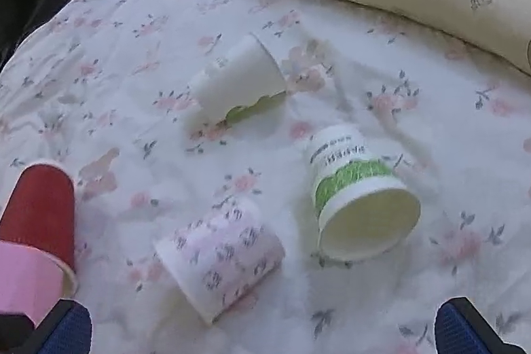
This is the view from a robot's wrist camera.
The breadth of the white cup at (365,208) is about 6 cm.
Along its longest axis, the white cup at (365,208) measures 9 cm.
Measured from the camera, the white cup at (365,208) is 26 cm away.
